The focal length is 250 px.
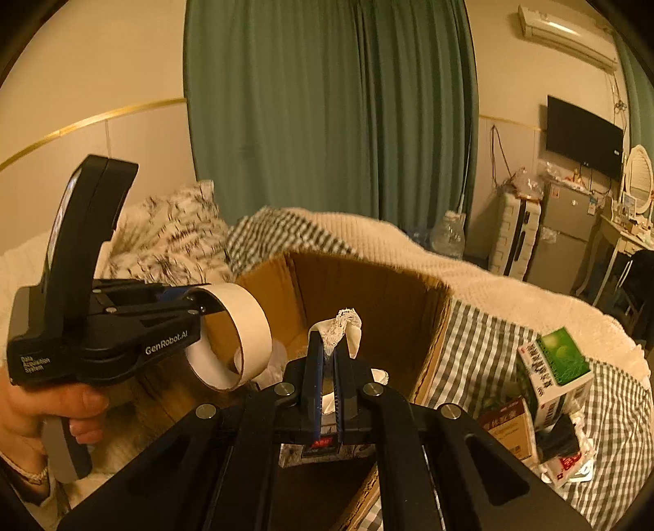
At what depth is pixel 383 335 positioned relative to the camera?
30.6cm

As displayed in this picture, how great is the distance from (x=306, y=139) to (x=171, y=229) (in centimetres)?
122.8

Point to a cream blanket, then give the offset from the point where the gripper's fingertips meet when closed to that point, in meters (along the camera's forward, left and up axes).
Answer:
(490, 286), offset (0.297, -0.325, 0.011)

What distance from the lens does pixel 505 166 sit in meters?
1.392

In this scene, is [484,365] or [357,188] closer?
[484,365]

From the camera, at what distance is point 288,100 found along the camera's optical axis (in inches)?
43.37

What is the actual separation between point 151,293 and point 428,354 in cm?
21.0

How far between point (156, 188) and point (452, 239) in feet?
5.093

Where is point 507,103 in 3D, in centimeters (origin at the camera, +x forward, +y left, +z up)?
(114.6, -130.6, 123.1)

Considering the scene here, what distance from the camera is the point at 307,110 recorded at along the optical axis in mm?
1253

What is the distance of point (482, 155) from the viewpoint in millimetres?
1477

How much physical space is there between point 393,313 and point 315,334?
184mm

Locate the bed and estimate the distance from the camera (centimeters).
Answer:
(482, 339), 32.8 centimeters

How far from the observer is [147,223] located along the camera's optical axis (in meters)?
0.328

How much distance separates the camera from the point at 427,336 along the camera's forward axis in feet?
0.863

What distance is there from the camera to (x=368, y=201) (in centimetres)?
218.1

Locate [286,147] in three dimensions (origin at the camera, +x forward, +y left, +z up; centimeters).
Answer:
(120.3, 21.5, 66.7)

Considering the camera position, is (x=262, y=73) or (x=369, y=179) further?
(x=369, y=179)

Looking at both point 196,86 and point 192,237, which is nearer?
point 192,237

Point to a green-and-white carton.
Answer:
(556, 372)

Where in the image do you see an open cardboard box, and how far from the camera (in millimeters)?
(408,297), 259 millimeters
